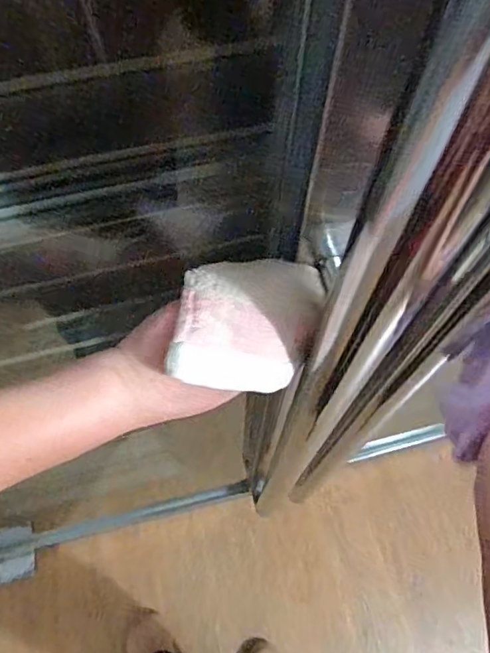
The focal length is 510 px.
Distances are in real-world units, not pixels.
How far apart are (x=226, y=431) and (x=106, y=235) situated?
3.243ft

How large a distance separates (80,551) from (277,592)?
492 millimetres

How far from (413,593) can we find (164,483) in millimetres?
668

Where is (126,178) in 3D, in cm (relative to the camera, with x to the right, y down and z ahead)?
(-11.2, -14.0, 48.5)

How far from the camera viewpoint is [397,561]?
4.061 feet

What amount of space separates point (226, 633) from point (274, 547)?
216 mm

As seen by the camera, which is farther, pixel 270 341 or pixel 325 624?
pixel 325 624

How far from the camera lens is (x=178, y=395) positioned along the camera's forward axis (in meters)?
0.354

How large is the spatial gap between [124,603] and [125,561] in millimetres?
90

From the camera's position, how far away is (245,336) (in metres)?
0.333

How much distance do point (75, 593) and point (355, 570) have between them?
67.2 centimetres

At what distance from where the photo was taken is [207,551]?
1245 millimetres

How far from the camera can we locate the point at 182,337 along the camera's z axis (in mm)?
321

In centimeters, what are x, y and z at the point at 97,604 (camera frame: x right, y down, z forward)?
(-34.5, 65.1, 120.2)

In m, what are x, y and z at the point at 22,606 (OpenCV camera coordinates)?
(-0.523, 0.661, 1.209)

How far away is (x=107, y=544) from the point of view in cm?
126.3

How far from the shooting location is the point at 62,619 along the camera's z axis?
3.919ft

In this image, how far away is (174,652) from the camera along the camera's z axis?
3.776 ft

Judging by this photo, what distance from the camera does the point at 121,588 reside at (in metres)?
1.207

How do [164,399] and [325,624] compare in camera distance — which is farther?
[325,624]

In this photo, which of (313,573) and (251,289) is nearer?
(251,289)
